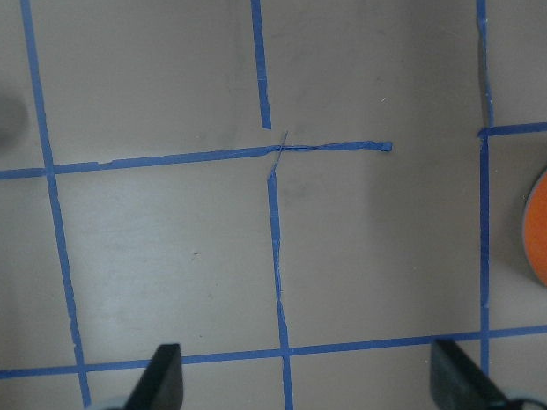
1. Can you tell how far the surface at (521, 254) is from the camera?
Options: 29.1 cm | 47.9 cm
47.9 cm
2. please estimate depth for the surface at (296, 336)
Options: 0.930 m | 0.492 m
0.492 m
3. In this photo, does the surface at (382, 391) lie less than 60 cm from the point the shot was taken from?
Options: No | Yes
Yes
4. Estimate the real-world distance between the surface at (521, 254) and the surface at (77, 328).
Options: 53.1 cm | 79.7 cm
53.1 cm
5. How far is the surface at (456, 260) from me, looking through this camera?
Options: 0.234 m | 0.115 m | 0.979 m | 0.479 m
0.479 m
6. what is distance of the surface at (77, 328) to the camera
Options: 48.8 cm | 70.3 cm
48.8 cm
